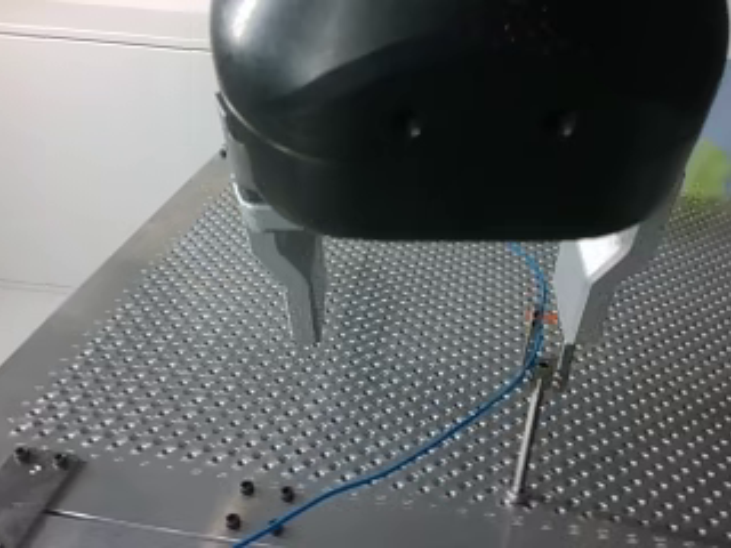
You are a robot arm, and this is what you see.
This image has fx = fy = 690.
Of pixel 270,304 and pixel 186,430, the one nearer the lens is pixel 186,430.
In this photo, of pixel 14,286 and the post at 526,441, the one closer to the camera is the post at 526,441.
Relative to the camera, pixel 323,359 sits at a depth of 25.4 in.
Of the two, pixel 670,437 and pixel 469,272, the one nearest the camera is pixel 670,437.
